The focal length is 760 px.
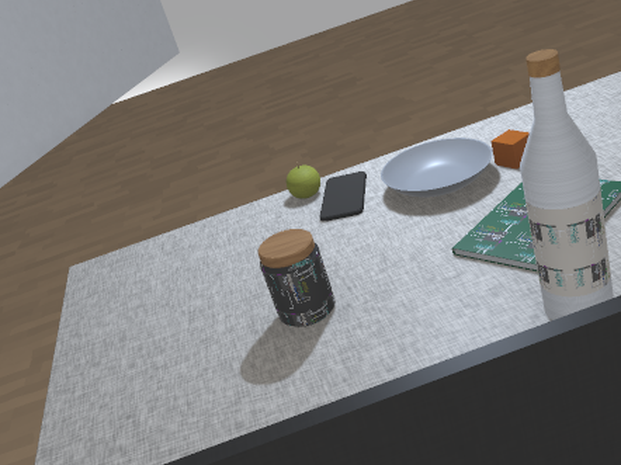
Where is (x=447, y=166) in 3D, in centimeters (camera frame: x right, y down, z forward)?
(22.8, -11.0, 127.2)

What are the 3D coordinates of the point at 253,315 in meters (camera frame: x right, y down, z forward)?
(-0.078, 0.114, 1.052)

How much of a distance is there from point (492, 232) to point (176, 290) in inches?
18.97

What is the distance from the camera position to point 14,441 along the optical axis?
2294 millimetres

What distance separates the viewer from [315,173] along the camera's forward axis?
1307 mm

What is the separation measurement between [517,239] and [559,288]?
18.5 cm

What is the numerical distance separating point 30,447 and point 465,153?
5.416 feet

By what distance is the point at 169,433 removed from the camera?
885 millimetres

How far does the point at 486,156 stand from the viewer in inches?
47.69

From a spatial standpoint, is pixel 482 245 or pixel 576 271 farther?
pixel 482 245

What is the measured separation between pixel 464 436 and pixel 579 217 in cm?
25.8

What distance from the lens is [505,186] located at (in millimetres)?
1167

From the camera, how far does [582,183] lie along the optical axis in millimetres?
765

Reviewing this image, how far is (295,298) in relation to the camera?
96.6 centimetres

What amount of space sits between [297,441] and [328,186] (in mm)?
725

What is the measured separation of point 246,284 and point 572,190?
52.3 centimetres

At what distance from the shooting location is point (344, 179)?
4.373ft

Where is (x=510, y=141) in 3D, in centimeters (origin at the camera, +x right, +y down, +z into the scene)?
(31.2, -14.2, 119.5)

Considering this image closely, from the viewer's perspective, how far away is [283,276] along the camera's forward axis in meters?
0.951

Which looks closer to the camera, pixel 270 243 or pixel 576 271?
pixel 576 271
